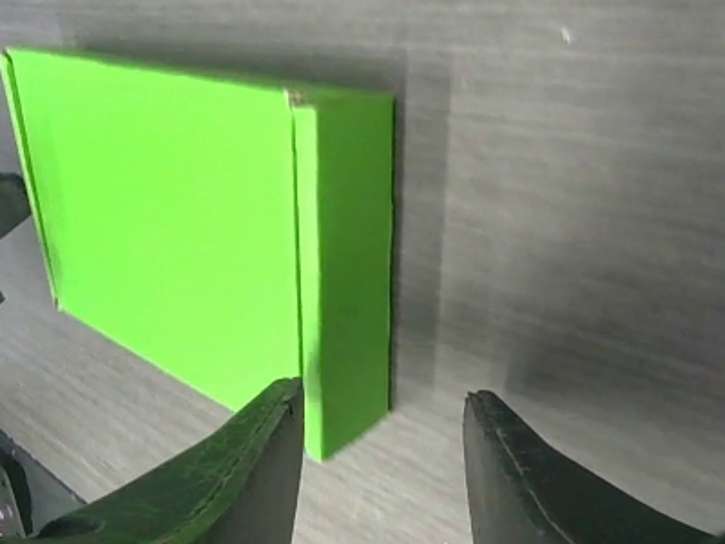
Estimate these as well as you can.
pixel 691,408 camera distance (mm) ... 123
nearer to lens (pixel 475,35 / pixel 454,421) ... pixel 475,35
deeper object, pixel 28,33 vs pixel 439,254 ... pixel 28,33
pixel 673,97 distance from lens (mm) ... 111
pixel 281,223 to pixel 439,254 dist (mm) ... 34
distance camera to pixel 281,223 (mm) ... 146
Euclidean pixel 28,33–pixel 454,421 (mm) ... 195
